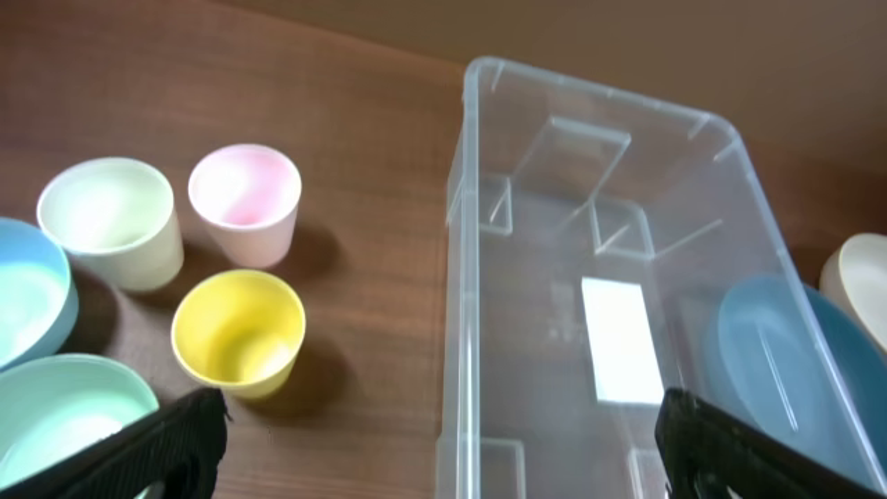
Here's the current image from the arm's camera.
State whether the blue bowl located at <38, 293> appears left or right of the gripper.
left

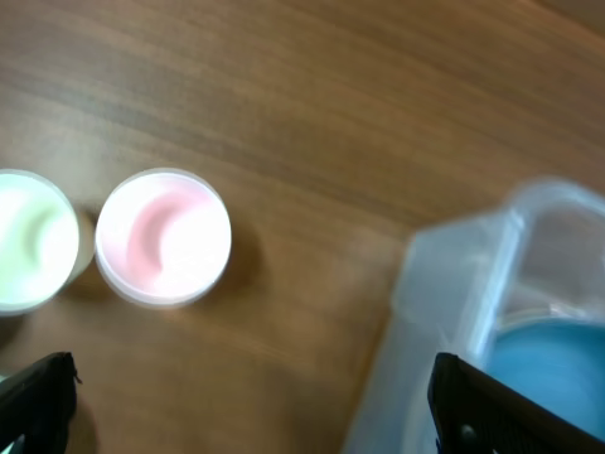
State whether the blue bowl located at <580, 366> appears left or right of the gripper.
right

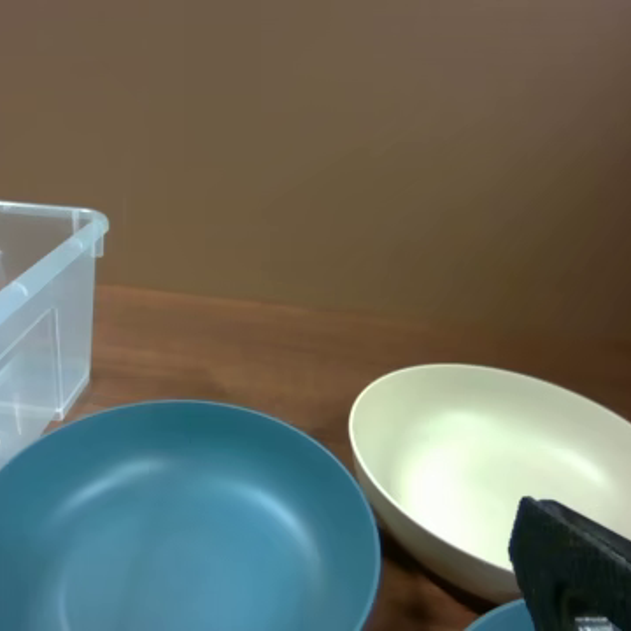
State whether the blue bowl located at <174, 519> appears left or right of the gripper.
left

